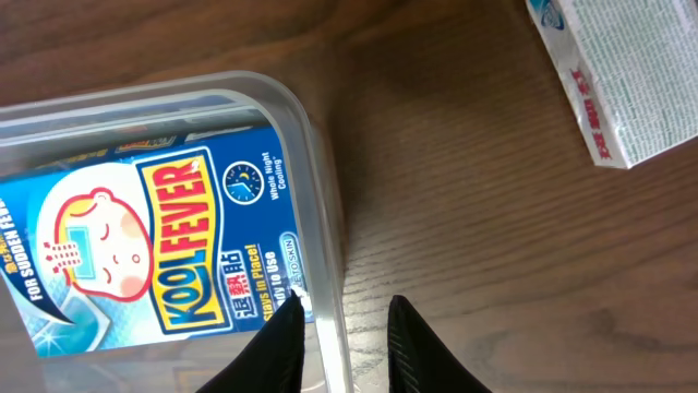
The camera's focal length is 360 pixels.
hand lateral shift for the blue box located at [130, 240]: Left: 112 millimetres
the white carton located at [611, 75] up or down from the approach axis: Up
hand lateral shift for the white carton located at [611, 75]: Right: 113 millimetres
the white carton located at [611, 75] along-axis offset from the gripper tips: 87 millimetres
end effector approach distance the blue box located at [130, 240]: 83 millimetres
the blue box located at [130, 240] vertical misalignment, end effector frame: Down: 26 millimetres
